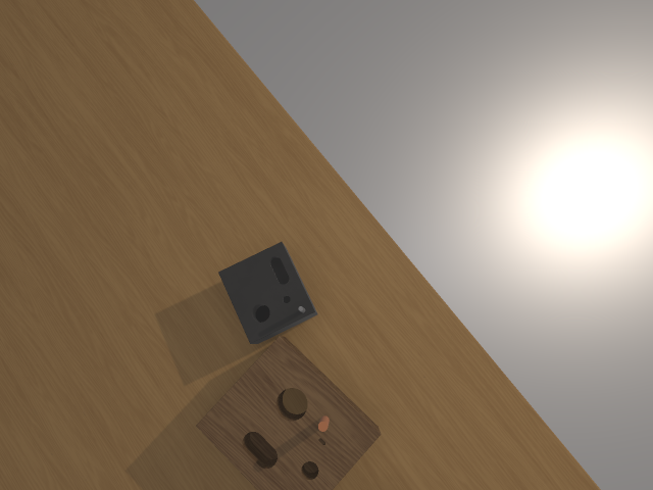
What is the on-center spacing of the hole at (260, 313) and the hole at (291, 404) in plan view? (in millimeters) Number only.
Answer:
117
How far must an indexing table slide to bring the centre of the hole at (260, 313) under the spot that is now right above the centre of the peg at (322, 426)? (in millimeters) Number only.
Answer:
152
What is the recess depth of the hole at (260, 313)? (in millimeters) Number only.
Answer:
28
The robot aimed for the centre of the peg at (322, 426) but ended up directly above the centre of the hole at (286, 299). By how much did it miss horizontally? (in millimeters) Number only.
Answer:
153
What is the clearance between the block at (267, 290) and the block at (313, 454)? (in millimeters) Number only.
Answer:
7
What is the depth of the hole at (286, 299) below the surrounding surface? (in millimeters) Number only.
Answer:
5
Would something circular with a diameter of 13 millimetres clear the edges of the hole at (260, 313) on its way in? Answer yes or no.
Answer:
yes
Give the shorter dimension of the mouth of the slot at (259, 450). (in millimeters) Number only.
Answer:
26
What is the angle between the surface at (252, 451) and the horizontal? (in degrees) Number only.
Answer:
89
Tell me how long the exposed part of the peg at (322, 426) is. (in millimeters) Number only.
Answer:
48
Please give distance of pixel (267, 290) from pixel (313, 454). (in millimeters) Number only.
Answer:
205
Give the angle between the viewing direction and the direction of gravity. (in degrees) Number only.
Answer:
11
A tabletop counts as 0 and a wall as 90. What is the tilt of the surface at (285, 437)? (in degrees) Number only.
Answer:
0
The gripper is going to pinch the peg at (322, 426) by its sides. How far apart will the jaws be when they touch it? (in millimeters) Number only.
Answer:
11
